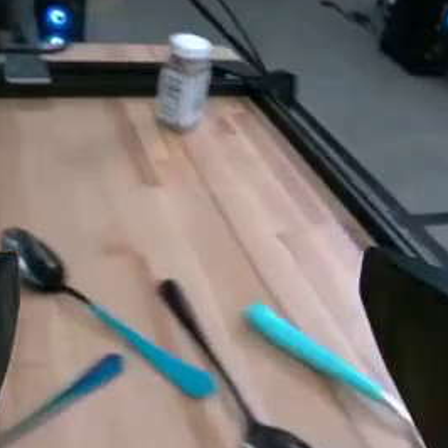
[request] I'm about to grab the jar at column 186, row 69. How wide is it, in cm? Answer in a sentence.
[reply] The estimated width of the jar at column 186, row 69 is 6 cm.
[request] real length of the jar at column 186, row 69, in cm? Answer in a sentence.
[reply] The estimate for the length of the jar at column 186, row 69 is 11 cm.
